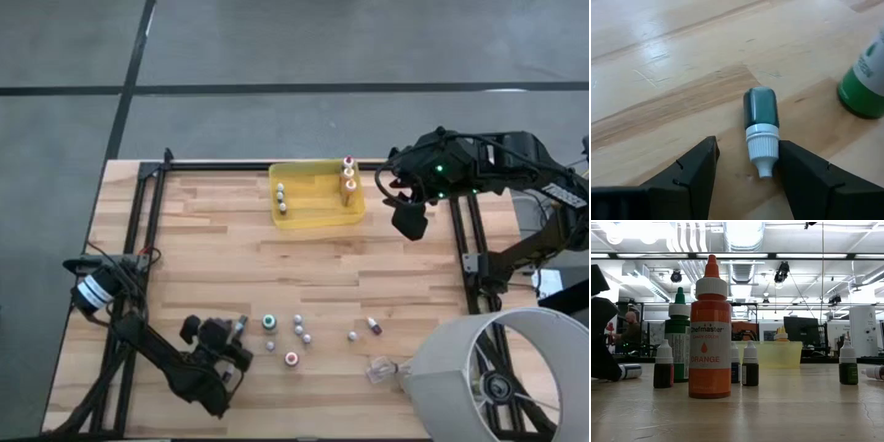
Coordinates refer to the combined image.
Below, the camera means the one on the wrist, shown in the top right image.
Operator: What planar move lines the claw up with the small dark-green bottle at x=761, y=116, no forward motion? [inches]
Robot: Translate 0.2 in to the right and 0.8 in up.
